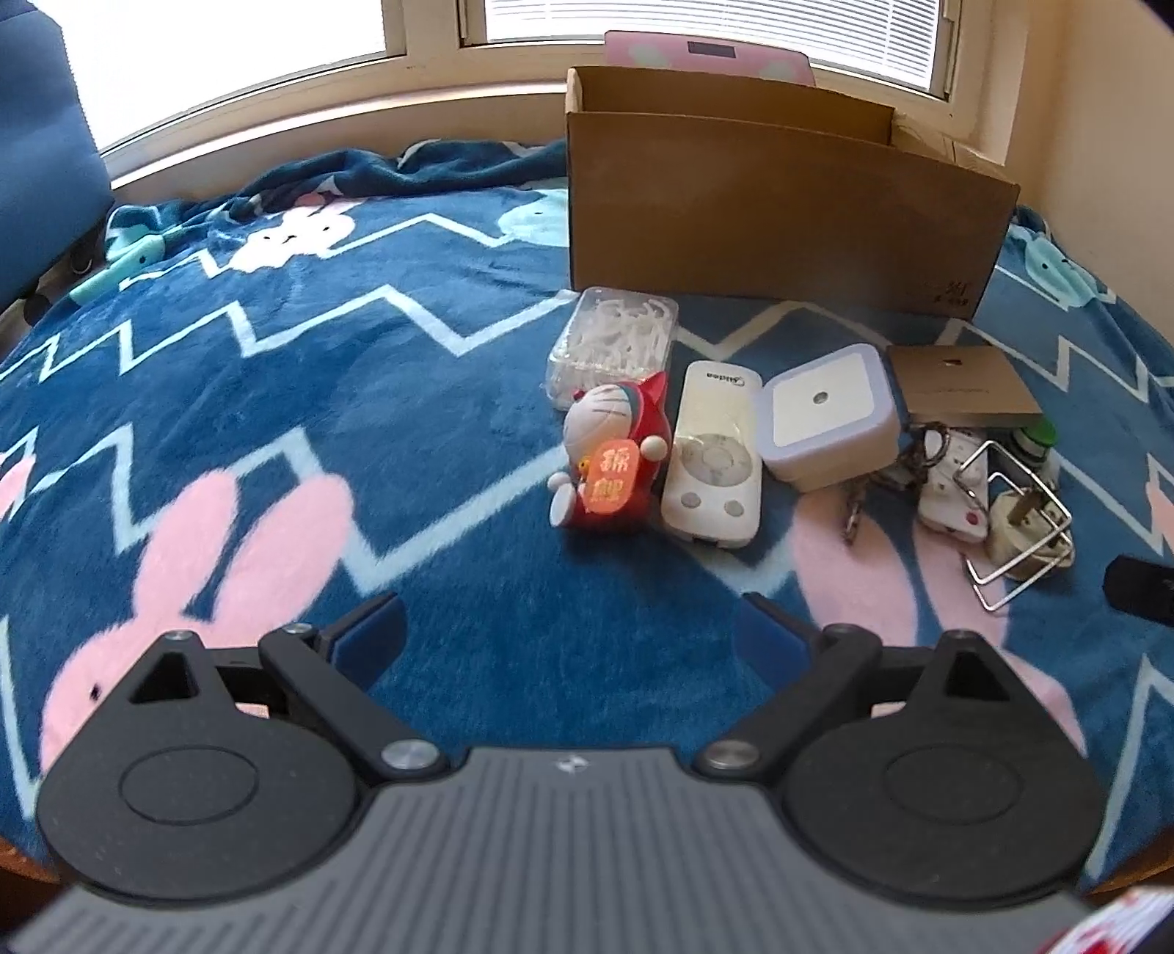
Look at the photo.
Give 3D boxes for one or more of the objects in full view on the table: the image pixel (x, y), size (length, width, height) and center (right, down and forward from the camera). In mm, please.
1. red cat figurine: [617, 437], [70, 43, 40], [10, -7, 226] mm

